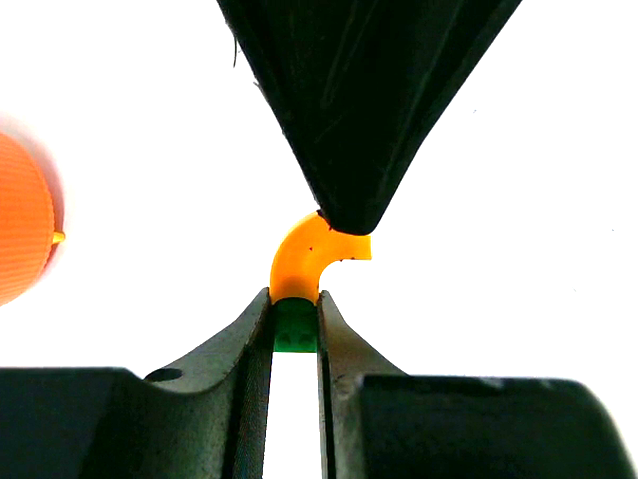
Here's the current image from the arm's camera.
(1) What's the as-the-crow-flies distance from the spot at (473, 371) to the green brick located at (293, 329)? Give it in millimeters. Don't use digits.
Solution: two hundred two millimetres
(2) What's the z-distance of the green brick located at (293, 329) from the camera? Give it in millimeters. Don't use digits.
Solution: one hundred thirty millimetres
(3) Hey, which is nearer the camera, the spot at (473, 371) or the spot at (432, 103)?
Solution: the spot at (432, 103)
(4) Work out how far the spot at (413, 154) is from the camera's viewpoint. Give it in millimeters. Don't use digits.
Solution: ninety-nine millimetres
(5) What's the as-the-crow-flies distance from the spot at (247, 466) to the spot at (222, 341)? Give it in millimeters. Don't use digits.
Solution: twenty-seven millimetres
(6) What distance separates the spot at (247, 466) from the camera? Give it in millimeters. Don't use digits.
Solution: eighty-one millimetres
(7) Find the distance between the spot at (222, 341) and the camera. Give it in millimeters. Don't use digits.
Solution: ninety-five millimetres
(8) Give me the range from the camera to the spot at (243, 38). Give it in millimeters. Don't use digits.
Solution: seventy-eight millimetres
